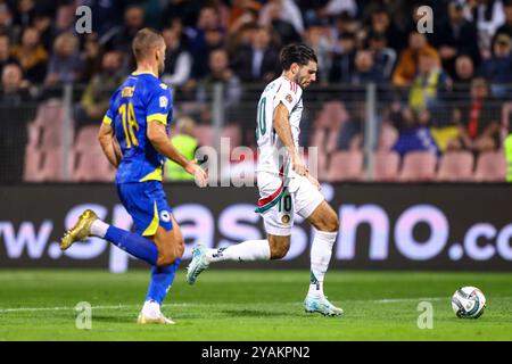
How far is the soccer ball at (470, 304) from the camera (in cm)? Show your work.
Endpoints: (450, 301), (486, 301)
True size ~ 31.0 cm
Apparent size = 486 - 450 = 36 px
Focal length ~ 1300 px
Distance from the camera = focal length * true size / apparent size = 1300 * 31.0 / 36 = 1119.4 cm
